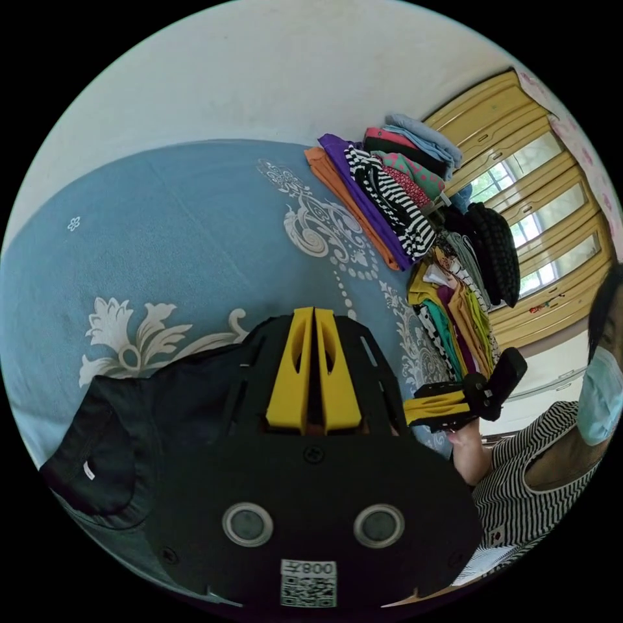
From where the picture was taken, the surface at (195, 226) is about 25.7 cm away.
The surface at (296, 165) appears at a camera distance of 51.6 cm.
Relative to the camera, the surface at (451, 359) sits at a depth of 58.7 cm.
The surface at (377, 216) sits 50.0 cm from the camera.
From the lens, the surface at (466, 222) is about 69.0 cm away.
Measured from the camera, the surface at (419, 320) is 58.9 cm away.
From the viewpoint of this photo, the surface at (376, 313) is 45.6 cm away.
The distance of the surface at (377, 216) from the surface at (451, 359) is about 59.9 cm.
